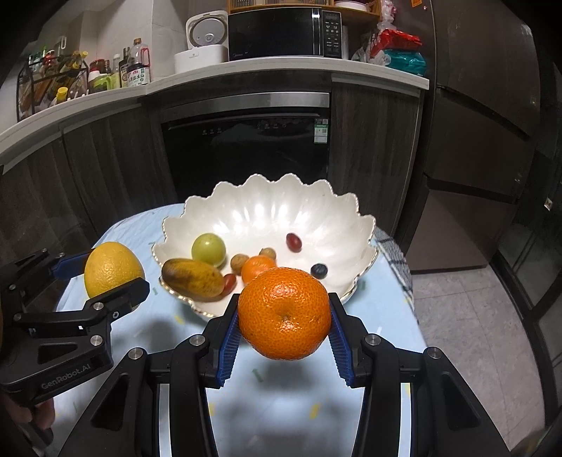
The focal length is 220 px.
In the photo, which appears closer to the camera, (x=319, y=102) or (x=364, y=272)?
(x=364, y=272)

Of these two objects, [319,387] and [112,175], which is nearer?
[319,387]

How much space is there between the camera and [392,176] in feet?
2.336

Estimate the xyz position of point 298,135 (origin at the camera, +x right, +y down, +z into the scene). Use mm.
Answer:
(45, -343, 643)

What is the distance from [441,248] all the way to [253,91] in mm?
955

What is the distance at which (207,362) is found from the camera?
0.212 feet

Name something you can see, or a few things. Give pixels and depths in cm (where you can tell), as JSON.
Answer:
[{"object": "fridge", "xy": [484, 140]}, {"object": "microwave", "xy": [281, 31]}, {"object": "brownish banana", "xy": [191, 279], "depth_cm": 20.0}, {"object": "green fruit", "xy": [208, 249], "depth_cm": 26.3}, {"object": "small mandarin", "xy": [258, 266]}, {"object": "rice cooker", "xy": [203, 38]}]

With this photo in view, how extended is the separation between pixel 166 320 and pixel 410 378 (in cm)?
26.1

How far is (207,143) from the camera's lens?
661 millimetres

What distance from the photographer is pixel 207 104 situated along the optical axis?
0.568m

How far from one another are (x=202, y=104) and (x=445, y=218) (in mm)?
968

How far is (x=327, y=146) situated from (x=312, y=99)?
6.66 inches

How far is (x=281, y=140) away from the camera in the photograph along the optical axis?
2.147 ft

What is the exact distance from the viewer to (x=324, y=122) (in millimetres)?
609

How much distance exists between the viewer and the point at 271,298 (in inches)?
3.63

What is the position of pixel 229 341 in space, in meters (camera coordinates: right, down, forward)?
(-0.023, 0.041, 0.081)

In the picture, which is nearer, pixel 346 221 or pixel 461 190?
pixel 346 221

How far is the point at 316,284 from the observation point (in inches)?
3.96
